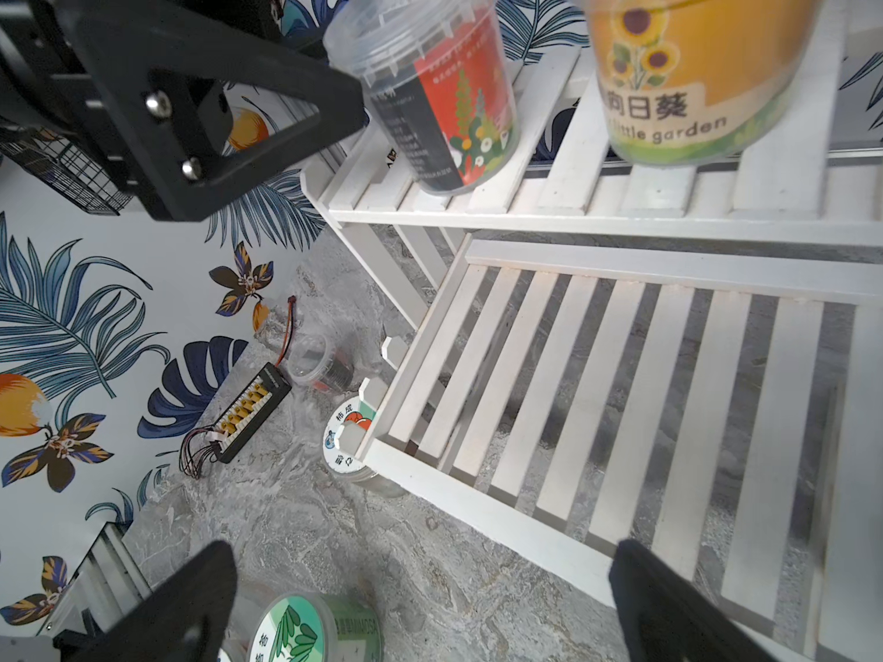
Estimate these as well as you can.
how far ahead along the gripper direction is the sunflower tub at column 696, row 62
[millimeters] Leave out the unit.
61
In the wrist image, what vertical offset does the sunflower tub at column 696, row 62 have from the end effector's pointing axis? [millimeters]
up 103
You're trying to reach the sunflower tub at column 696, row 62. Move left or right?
right
